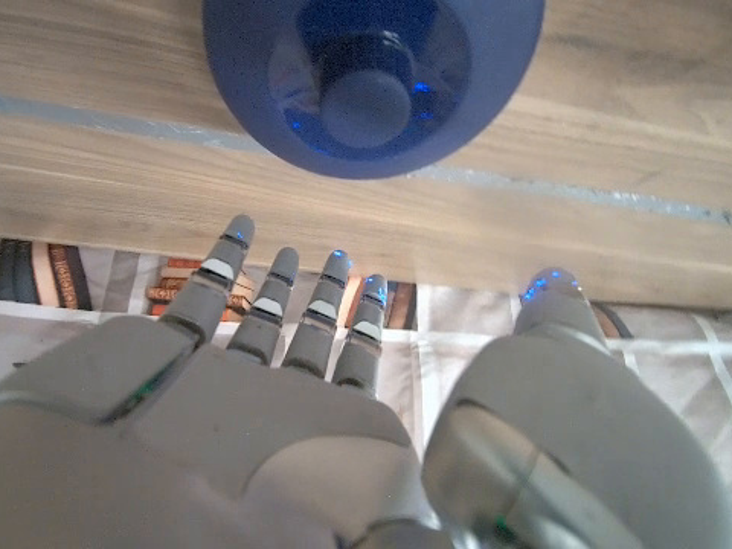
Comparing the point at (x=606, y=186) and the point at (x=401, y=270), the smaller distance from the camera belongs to the point at (x=606, y=186).
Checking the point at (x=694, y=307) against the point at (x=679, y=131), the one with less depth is the point at (x=679, y=131).
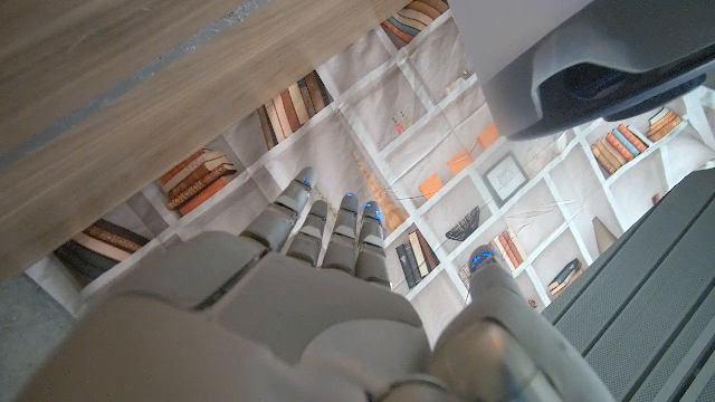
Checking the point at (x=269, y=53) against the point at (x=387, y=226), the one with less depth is the point at (x=269, y=53).
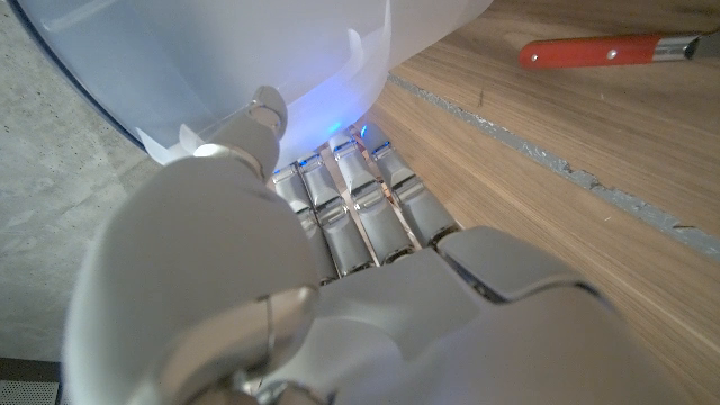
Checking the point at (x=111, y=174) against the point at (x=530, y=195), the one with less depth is the point at (x=530, y=195).
